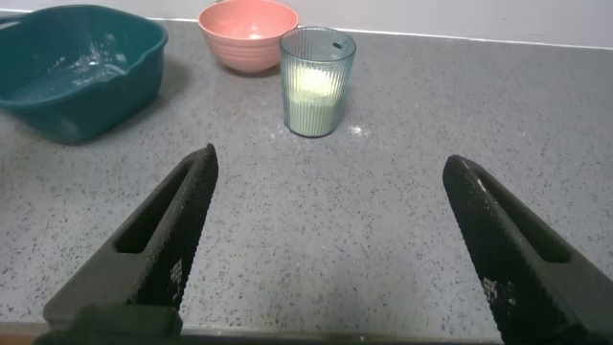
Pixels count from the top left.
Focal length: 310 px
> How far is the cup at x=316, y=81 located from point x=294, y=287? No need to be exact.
206 millimetres
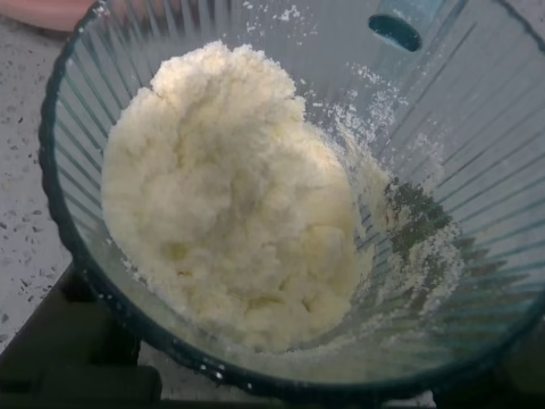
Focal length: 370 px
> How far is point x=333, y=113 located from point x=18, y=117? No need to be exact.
140 millimetres
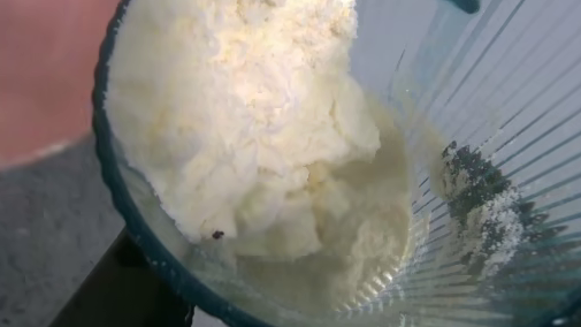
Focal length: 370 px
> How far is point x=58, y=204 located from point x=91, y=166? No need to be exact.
27 millimetres
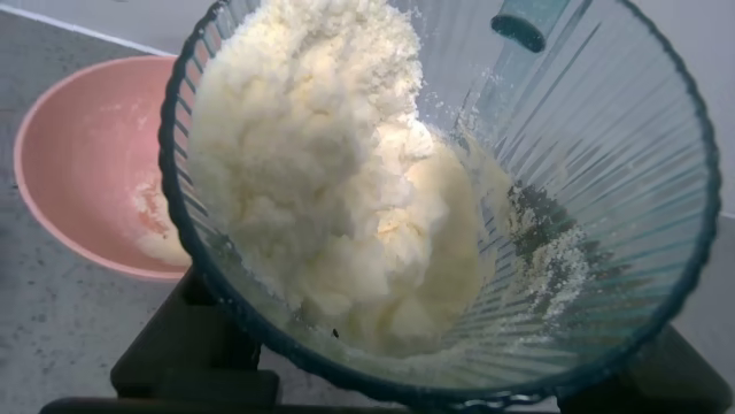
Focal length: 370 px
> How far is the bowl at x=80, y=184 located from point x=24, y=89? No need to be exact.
104 millimetres
